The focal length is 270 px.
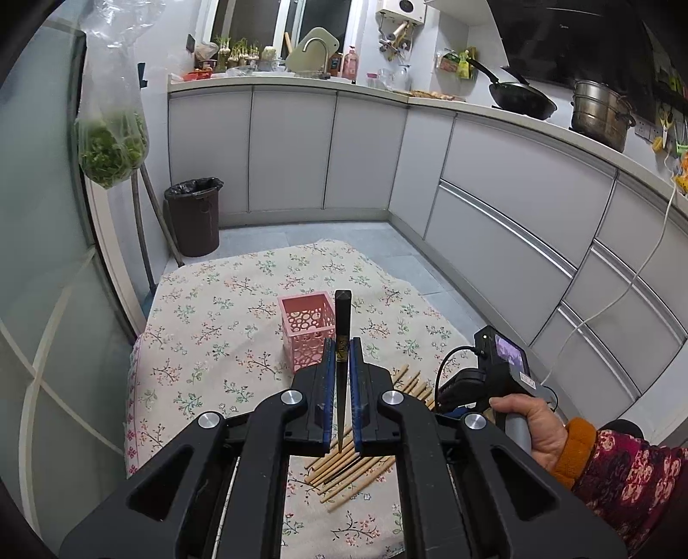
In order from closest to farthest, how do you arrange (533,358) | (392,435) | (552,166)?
(392,435) < (552,166) < (533,358)

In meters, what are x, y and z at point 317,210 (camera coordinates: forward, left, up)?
(1.419, 0.146, 0.385)

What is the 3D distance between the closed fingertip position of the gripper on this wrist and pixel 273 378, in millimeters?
298

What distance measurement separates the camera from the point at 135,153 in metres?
0.207

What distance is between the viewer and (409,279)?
113.6cm

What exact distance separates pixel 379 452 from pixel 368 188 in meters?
1.481

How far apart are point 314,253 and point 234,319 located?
278mm

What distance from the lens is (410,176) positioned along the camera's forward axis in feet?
4.242

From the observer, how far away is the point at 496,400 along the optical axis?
0.214m

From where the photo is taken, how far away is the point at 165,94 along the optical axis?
732mm

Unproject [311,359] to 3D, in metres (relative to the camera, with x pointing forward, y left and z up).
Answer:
(0.385, 0.048, -0.118)

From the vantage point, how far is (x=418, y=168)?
121.7 centimetres

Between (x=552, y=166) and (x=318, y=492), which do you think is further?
(x=552, y=166)

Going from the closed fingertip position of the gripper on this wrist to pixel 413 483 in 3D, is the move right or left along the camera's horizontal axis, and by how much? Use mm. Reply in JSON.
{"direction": "right", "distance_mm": 16}

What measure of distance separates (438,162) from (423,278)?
1.780 feet

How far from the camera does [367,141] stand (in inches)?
49.20

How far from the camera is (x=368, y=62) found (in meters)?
1.386

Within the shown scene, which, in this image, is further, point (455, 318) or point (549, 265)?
point (455, 318)

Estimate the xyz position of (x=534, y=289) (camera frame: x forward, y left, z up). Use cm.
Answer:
(71.0, -62.9, -2.9)

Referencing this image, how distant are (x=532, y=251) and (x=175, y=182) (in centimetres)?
152.5

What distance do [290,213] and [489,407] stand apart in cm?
132.4

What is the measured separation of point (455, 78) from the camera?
129.3cm

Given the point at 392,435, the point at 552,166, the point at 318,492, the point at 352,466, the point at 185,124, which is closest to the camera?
the point at 392,435

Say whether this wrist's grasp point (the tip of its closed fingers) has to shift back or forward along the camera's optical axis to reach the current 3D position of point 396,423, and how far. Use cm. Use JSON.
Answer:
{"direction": "back", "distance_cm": 5.9}

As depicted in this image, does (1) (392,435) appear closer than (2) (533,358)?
Yes

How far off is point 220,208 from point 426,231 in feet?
3.424

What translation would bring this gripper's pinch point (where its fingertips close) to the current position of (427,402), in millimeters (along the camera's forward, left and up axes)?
(241, -131, -157)
